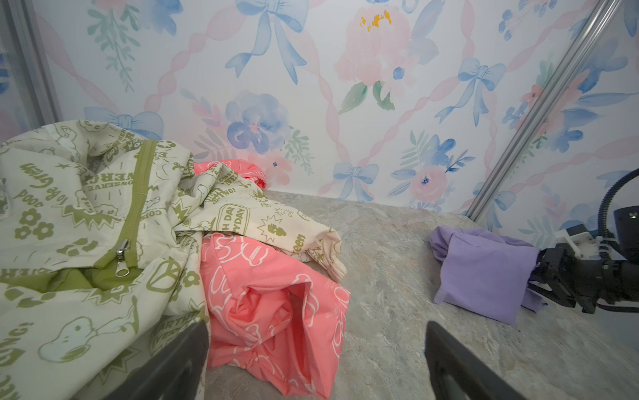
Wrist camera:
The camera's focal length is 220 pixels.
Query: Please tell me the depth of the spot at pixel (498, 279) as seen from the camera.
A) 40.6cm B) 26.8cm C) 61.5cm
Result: A)
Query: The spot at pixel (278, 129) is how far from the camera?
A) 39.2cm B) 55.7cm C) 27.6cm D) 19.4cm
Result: B)
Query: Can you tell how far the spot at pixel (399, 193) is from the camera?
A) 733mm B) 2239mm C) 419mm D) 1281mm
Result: A)
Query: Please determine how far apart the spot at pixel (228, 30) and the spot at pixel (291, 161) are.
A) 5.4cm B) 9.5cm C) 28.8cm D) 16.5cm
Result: C)
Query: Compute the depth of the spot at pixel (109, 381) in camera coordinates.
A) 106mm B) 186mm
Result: B)
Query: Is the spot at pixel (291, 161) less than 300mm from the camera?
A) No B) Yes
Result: A)
